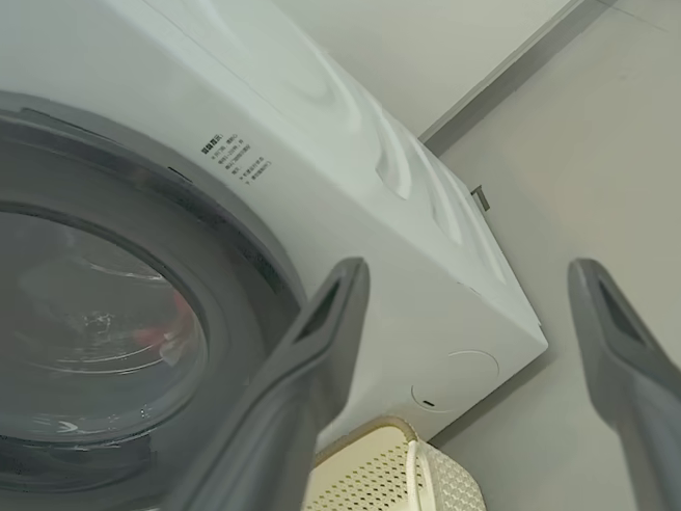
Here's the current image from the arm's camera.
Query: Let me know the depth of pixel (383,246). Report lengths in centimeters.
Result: 47.7 cm
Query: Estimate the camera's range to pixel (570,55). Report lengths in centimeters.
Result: 94.3 cm
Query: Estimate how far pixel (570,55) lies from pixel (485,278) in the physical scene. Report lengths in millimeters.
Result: 637 mm
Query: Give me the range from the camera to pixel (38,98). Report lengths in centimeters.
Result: 40.1 cm
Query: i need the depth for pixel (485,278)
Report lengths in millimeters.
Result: 566 mm
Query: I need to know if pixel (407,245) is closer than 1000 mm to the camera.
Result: yep
